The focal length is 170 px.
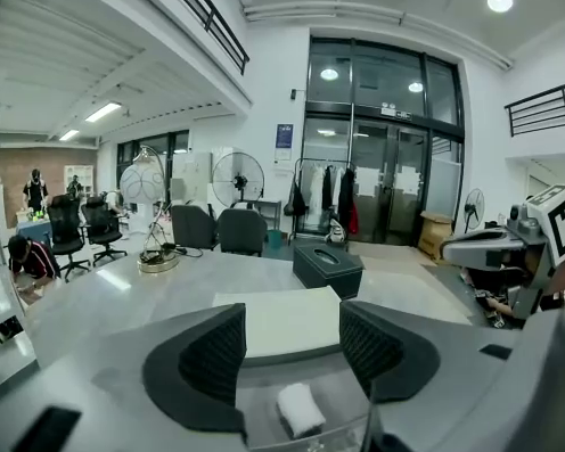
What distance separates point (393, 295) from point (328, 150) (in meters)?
3.129

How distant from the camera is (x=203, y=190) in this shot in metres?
2.930

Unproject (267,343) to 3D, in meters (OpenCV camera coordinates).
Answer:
(-0.024, 0.170, 0.224)

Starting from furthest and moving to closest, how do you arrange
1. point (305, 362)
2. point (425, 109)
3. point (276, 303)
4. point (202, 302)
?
point (425, 109)
point (202, 302)
point (276, 303)
point (305, 362)

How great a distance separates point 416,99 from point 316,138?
2369 mm

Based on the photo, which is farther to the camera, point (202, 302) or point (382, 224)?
point (382, 224)

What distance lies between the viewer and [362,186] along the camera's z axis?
3.062m

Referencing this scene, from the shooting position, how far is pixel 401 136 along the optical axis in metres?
2.702

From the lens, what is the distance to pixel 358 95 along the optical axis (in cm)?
270.7

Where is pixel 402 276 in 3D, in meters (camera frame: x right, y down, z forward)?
(0.449, 0.192, 0.555)

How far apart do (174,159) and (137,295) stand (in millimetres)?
3364

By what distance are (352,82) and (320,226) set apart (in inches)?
118.07

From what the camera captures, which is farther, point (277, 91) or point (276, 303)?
point (277, 91)

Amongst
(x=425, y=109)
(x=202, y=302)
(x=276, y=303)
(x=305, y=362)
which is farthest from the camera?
(x=425, y=109)

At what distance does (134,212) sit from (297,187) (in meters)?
4.366

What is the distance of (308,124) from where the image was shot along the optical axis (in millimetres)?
3024

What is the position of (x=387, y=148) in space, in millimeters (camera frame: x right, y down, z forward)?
(2006, -1491, 2811)

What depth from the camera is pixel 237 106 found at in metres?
2.492

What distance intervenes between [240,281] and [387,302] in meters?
0.434

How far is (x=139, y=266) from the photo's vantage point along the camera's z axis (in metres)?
0.498

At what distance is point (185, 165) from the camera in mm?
2897

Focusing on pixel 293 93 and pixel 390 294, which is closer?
pixel 390 294

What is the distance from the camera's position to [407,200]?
9.679 ft
